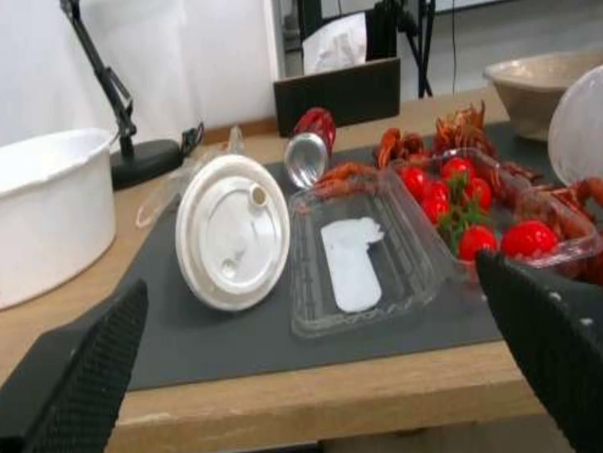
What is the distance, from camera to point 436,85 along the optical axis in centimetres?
279.3

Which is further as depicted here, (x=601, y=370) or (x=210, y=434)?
(x=210, y=434)

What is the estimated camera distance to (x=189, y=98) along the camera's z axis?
0.815 metres

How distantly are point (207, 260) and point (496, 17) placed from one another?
2965 millimetres

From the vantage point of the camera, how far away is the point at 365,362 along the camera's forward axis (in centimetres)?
24.8

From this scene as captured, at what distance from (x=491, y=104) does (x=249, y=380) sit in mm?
616

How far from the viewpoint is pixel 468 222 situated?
0.322 m

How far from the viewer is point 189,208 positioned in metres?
0.282

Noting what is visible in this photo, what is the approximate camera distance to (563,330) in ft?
0.281

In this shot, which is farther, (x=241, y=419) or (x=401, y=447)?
(x=401, y=447)

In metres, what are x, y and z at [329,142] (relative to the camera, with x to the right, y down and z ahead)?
(0.036, -0.084, 0.544)

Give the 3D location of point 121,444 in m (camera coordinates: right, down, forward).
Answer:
(-0.113, 0.103, 0.238)

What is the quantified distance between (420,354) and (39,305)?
358mm

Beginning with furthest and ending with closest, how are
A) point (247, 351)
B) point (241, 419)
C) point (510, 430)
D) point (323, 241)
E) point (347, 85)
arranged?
point (510, 430), point (347, 85), point (323, 241), point (247, 351), point (241, 419)

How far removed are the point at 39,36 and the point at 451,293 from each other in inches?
34.30

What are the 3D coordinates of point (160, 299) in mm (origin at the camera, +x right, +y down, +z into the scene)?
(-126, 49, 346)

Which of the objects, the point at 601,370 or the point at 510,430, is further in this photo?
the point at 510,430

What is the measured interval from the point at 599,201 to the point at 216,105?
64.7cm

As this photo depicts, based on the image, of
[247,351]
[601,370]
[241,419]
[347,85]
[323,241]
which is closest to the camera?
[601,370]

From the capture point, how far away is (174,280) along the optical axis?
369 millimetres

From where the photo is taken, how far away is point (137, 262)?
411 millimetres

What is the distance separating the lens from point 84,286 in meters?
0.393

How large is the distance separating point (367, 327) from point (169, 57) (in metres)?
0.683
